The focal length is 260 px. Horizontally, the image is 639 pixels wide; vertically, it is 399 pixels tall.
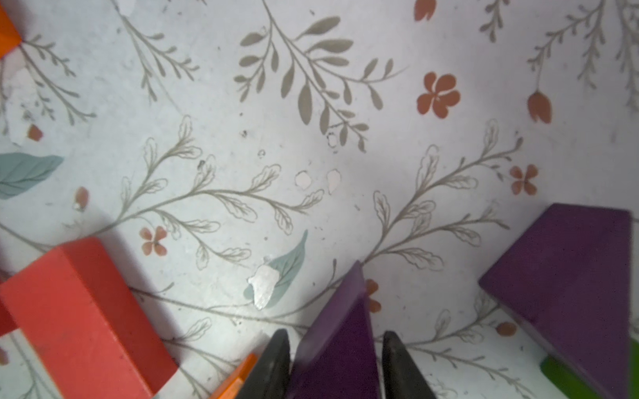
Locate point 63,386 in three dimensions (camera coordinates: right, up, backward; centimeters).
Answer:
(-9.2, -6.3, -10.1)

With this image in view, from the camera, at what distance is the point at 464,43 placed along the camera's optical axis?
0.097 m

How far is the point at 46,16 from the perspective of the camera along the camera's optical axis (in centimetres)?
11.0

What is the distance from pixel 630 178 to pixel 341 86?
4.63 inches

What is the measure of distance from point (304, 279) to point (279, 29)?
0.092 metres

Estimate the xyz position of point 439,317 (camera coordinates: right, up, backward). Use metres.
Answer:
(0.048, -0.044, -0.103)

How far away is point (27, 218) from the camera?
0.375 feet

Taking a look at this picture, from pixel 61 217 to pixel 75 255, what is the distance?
2.4 cm

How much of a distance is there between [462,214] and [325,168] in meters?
0.057

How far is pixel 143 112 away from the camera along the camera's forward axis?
0.109 meters

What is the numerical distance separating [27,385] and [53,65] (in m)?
0.124

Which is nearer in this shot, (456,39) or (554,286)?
(554,286)

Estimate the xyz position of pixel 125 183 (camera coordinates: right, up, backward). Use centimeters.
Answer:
(-7.7, 0.6, -11.0)

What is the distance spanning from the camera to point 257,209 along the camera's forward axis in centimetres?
10.7

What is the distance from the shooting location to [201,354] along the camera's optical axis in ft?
0.367

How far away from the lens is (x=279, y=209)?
0.348 feet

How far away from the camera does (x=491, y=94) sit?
9.7 cm

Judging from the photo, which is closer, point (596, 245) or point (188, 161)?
point (596, 245)

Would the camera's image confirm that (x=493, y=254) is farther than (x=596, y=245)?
Yes

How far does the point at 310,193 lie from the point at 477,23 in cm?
8.8

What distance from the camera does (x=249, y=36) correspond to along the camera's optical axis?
10.4cm
